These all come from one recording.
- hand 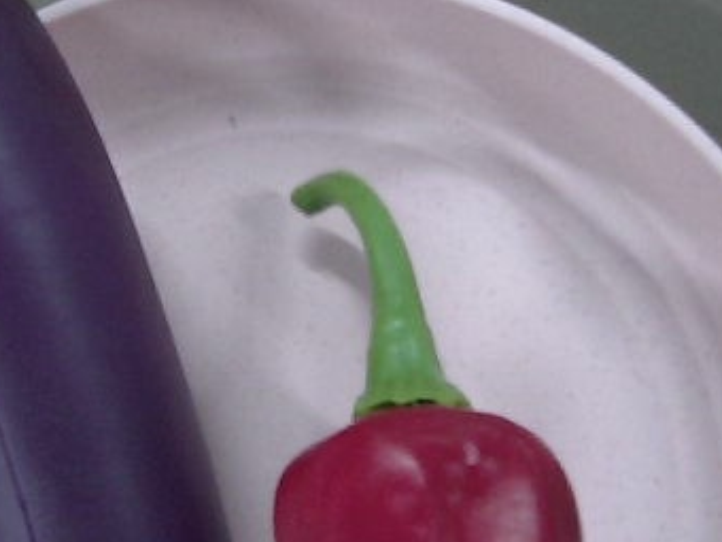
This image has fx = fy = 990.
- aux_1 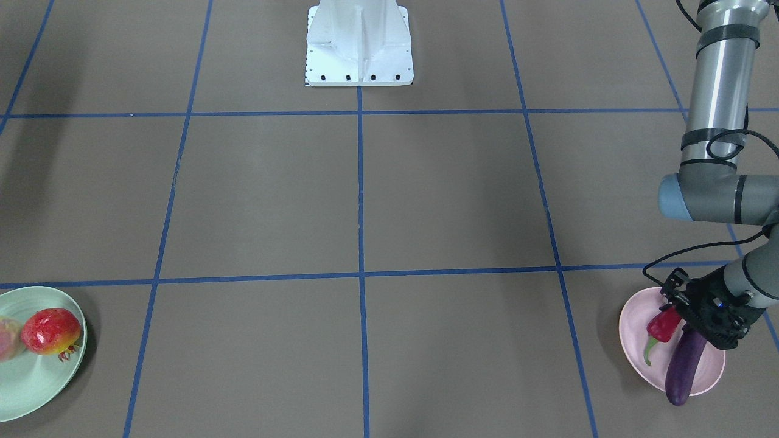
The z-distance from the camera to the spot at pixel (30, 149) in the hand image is 12.4 centimeters.
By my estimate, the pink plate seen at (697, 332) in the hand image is 18.2 centimeters from the camera.
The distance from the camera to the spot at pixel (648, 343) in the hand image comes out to 18.8 centimeters.
